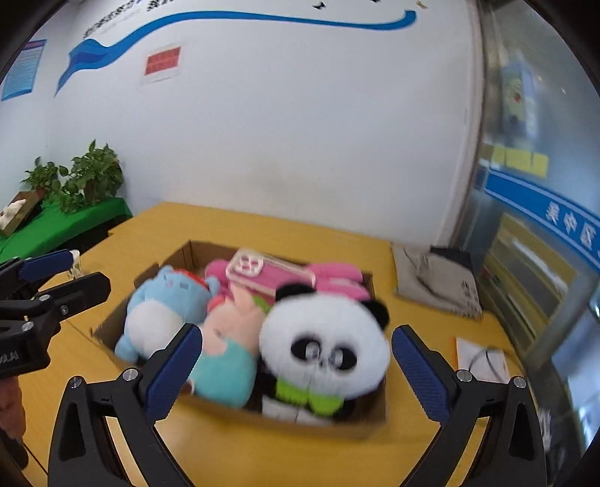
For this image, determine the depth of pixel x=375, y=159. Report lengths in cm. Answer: 73.9 cm
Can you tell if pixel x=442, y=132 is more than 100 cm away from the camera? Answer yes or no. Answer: No
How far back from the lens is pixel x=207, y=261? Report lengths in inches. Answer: 20.8 in
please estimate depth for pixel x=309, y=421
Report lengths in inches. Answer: 9.4 in
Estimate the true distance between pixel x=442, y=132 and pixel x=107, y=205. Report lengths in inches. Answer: 62.2 in
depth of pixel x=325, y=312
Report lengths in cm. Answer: 25.5 cm
